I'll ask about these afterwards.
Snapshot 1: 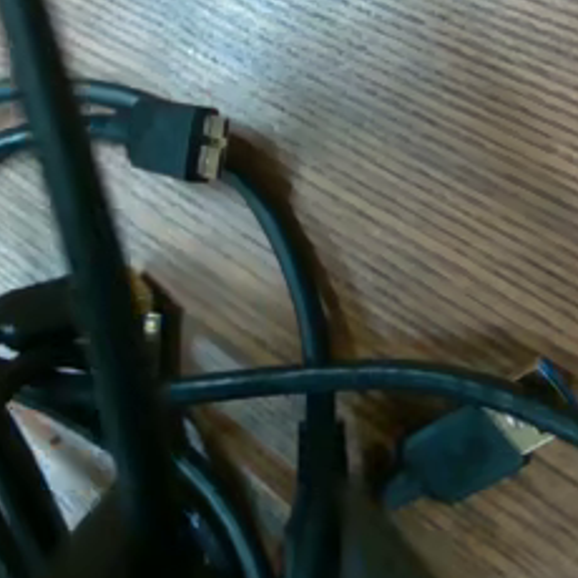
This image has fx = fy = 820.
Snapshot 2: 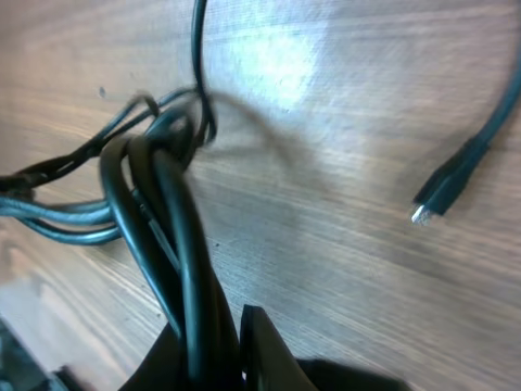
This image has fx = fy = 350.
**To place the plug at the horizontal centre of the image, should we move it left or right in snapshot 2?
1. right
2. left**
2. left

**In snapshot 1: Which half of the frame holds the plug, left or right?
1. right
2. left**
2. left

